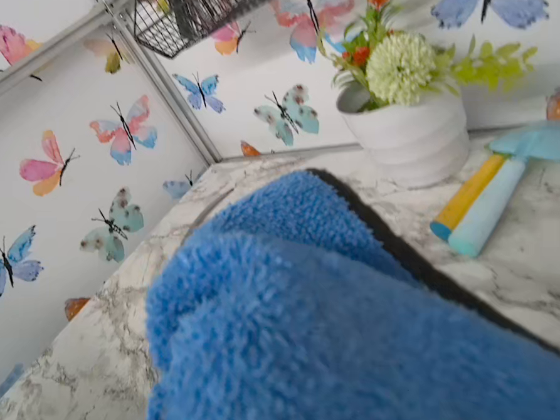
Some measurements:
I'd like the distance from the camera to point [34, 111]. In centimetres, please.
It's about 71.9 centimetres away.

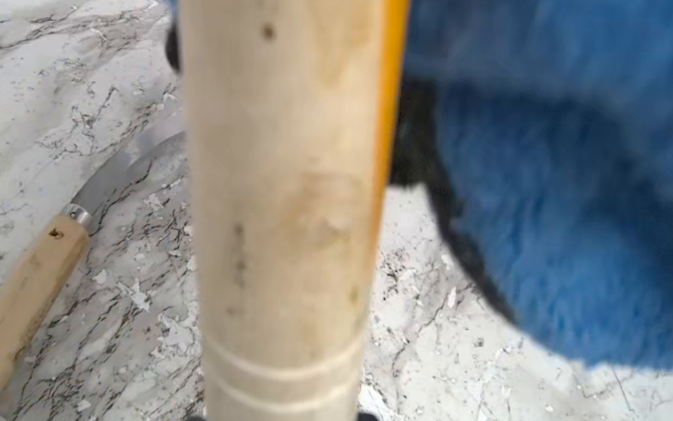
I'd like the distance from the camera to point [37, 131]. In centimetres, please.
It's about 26.7 centimetres away.

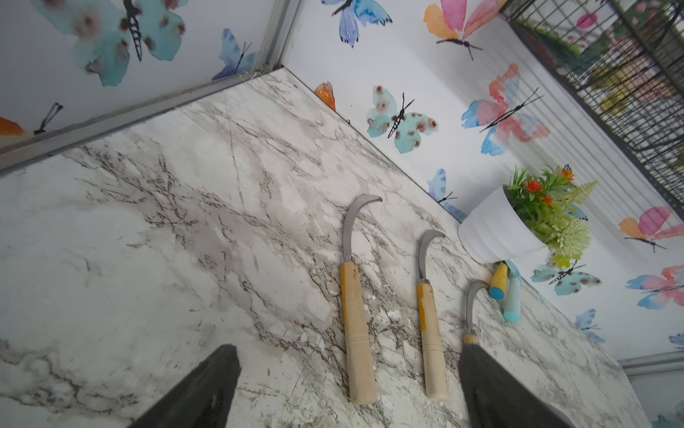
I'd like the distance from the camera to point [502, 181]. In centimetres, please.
It's about 50.5 centimetres away.

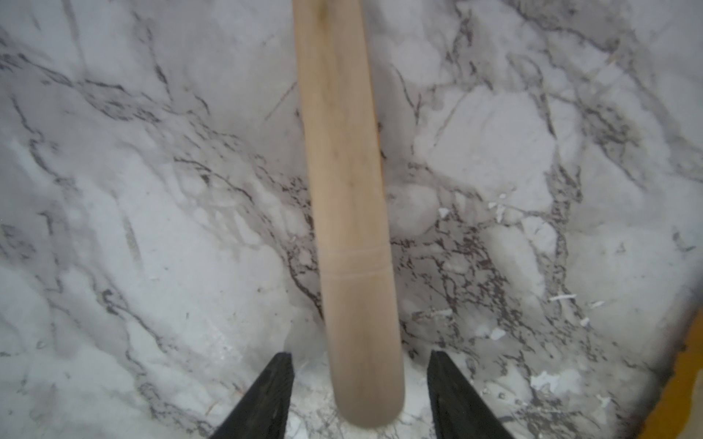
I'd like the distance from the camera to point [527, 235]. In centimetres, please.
It's about 9.9 centimetres away.

